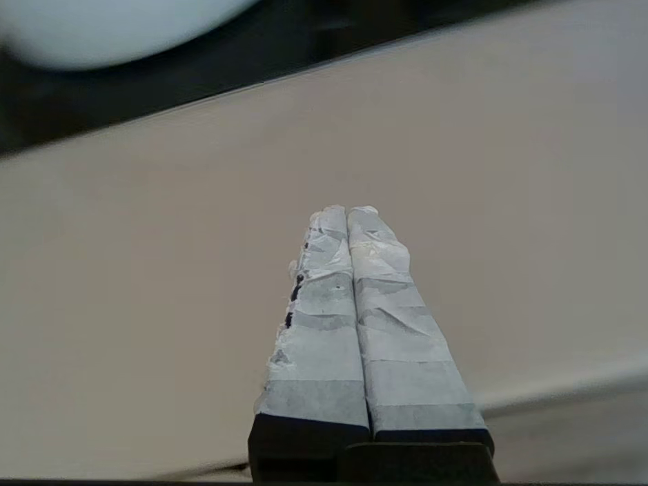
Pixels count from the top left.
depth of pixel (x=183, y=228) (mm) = 301
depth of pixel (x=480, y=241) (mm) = 257
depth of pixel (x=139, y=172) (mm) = 338
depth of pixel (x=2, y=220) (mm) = 339
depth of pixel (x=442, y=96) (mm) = 321
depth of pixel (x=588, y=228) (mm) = 249
